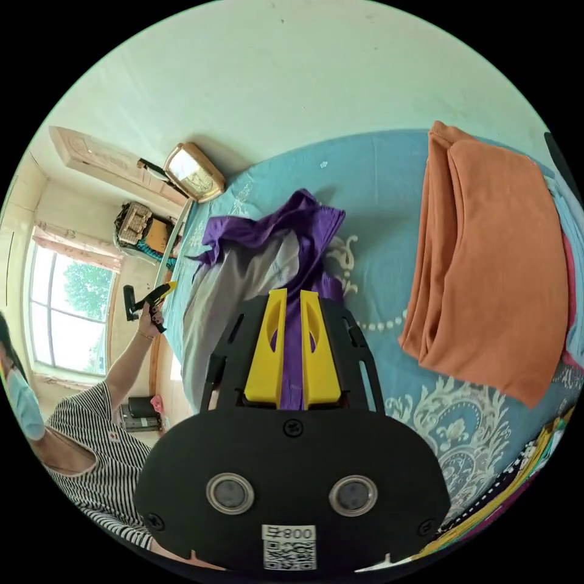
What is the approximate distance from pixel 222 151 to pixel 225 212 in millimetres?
325

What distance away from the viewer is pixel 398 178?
30.3 cm

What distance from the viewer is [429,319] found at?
0.193m

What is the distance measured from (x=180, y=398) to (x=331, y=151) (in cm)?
284.3

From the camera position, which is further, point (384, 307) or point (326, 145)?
point (326, 145)

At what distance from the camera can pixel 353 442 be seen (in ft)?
0.131

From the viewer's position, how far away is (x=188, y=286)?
0.800m

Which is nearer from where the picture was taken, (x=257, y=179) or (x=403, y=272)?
(x=403, y=272)

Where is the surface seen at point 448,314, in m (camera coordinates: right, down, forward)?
(0.203, 0.023, 0.172)

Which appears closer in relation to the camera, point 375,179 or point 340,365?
point 340,365

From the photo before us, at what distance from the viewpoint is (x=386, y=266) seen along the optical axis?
11.72 inches

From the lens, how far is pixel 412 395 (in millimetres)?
224

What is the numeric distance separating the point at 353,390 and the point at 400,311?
0.265m

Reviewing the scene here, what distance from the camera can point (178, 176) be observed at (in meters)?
0.771

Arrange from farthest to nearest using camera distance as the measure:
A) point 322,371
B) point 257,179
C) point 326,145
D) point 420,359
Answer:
point 257,179 → point 326,145 → point 420,359 → point 322,371

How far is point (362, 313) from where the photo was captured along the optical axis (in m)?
0.308

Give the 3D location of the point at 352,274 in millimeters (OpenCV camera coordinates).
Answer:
(117, -48, 335)

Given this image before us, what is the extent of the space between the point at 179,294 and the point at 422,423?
1129 mm

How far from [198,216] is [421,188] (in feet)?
3.924

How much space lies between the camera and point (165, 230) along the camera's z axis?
6.301 ft

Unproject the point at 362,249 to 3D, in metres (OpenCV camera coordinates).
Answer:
(0.140, -0.101, 0.331)

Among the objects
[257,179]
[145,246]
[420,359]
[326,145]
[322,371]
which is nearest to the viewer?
[322,371]

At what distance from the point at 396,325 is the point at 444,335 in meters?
0.096
